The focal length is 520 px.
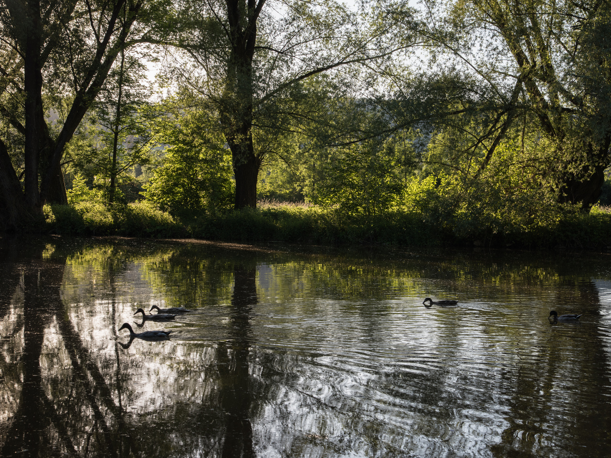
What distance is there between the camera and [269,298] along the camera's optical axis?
8964 mm

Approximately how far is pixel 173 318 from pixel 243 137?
620 inches

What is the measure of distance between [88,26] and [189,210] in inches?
367

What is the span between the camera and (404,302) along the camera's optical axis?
8.84 metres

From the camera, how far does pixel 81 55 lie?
68.7ft

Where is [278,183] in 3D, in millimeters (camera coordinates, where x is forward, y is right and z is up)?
(54352, -2848, 4761)

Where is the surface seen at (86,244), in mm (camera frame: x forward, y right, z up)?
(19625, -8416, -595)

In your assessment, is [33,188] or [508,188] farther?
[33,188]

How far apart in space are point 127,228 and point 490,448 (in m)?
22.5

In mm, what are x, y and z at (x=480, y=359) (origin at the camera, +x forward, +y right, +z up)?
(5666, 1902, -1424)

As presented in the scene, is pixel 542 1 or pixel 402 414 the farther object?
pixel 542 1

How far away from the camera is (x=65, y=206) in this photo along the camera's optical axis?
79.4ft

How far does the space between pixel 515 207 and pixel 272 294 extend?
37.6ft

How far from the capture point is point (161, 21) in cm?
2455

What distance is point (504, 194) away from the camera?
17783mm

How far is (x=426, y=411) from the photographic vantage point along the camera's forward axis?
14.2 ft

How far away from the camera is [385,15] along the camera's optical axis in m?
19.3

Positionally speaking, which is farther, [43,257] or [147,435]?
[43,257]

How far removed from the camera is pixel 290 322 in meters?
7.14

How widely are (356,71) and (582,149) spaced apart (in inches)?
364

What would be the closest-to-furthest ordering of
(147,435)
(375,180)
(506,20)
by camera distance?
(147,435)
(506,20)
(375,180)

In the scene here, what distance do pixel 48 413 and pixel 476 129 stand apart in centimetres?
1651

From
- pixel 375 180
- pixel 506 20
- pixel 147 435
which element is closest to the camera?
pixel 147 435
